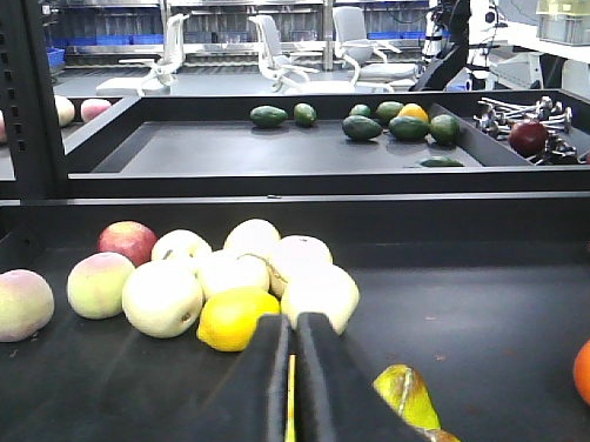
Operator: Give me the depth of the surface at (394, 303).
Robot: 70.3 centimeters
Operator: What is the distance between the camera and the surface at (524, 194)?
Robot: 84.5 centimeters
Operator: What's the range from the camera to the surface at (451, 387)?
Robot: 55.9 centimeters
